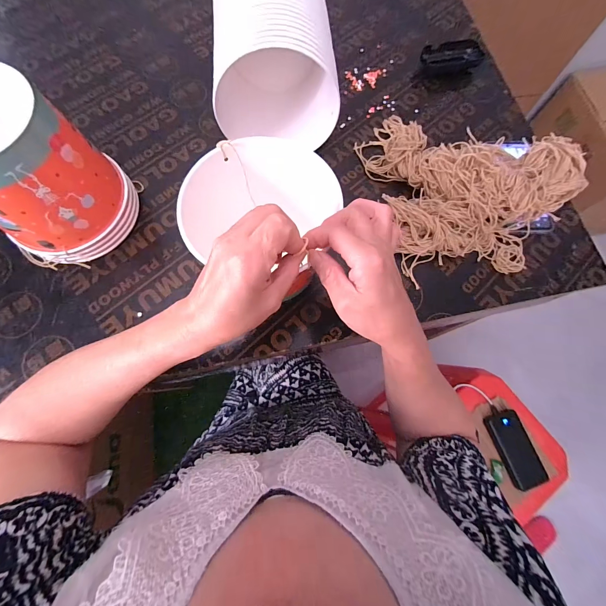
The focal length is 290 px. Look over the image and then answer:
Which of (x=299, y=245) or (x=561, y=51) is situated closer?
(x=299, y=245)

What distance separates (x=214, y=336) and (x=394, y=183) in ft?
1.277

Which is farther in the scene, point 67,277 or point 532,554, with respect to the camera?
point 67,277

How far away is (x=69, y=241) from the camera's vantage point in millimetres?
369

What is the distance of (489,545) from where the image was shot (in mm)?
206

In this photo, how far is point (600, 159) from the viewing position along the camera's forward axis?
3.496ft

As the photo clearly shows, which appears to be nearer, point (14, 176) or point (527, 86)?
point (14, 176)

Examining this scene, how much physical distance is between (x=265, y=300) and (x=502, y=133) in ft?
1.793

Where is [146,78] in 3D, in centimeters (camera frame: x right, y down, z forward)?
(-28.0, -40.1, 51.6)

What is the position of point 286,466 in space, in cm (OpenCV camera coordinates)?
(-1.6, 15.8, 27.9)

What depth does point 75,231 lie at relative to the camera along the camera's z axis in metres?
0.361

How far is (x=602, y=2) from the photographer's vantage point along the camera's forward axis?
35.09 inches

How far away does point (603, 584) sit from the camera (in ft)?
3.437

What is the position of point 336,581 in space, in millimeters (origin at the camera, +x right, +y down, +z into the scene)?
(22, 180, 187)

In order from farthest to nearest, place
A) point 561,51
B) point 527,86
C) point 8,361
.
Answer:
point 527,86, point 561,51, point 8,361

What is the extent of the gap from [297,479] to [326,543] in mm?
61

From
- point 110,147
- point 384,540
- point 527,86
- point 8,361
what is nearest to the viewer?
point 384,540

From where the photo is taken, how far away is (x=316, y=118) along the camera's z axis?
0.440 meters

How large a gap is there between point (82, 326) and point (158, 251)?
0.455 ft

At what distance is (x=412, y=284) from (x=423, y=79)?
16.39 inches

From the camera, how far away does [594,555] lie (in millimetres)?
1056

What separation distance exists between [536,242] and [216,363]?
50.7cm

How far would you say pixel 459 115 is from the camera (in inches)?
20.33
